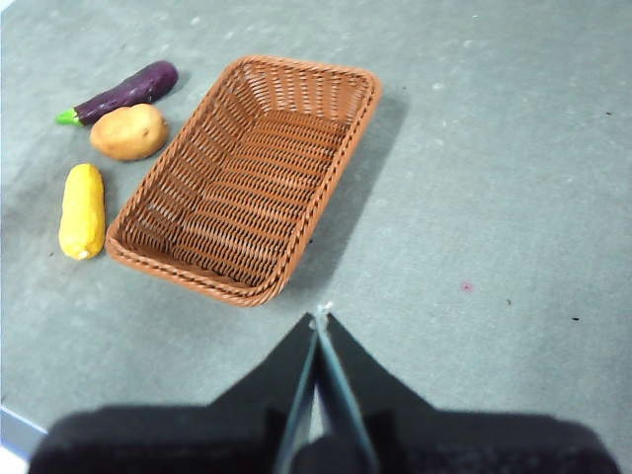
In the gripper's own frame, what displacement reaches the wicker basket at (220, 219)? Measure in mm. Left: 111 millimetres, down: 86 millimetres, forward: 340 millimetres
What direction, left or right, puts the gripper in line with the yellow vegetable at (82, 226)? Left
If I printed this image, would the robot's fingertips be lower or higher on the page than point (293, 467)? Higher
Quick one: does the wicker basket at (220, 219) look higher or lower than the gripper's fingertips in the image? Higher
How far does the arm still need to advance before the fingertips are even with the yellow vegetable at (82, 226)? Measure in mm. 333 millimetres
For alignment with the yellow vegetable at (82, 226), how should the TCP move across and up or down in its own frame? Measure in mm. Left: 256 millimetres, down: 91 millimetres
